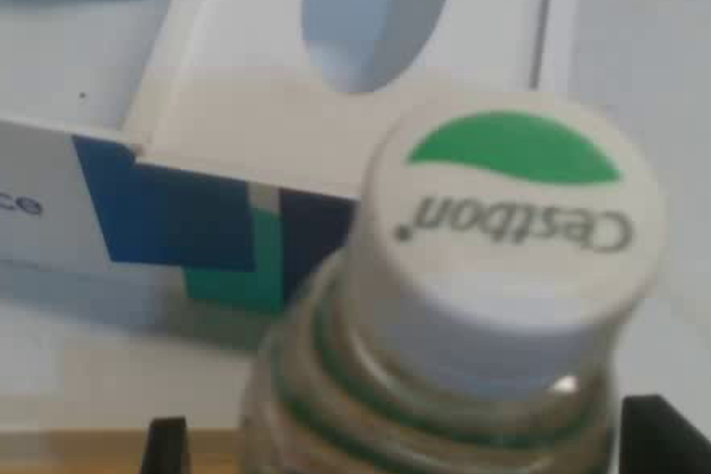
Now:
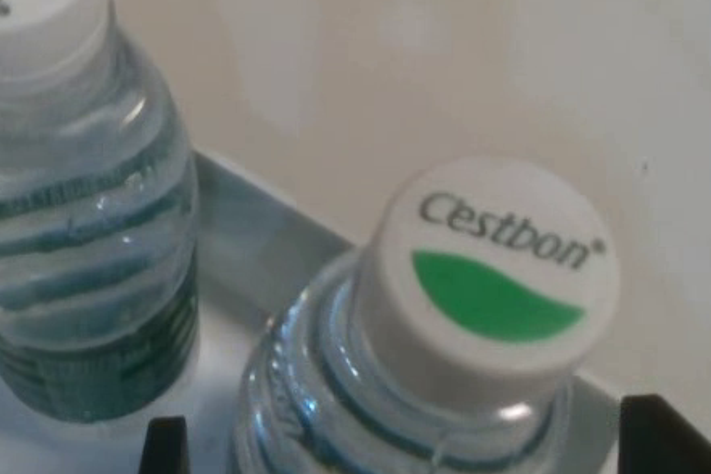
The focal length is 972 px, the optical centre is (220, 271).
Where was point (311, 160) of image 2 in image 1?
out of view
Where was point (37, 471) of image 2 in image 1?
out of view
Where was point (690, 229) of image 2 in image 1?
out of view
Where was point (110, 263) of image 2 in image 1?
out of view
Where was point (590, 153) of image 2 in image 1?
out of view
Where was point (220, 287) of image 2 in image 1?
out of view
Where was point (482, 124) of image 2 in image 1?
out of view
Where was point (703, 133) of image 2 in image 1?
out of view
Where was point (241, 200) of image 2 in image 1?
out of view
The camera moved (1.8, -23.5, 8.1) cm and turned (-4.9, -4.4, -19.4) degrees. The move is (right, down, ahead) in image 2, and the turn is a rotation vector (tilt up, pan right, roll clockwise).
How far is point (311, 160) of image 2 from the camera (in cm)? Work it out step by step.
Same point in image 1: out of view, so can't triangulate
Depth by eye: about 35.2 cm
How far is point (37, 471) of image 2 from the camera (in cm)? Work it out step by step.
Same point in image 1: out of view, so can't triangulate
Depth by eye: about 29.8 cm
